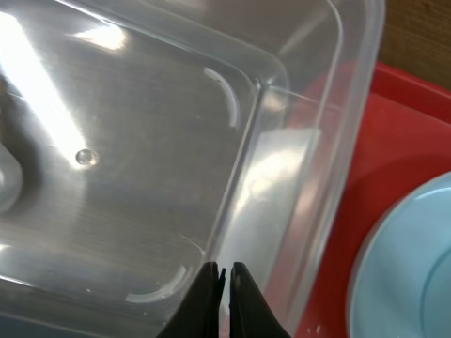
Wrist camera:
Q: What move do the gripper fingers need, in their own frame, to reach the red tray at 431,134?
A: Right: 5.6 inches; up: 0.1 inches; forward: 5.1 inches
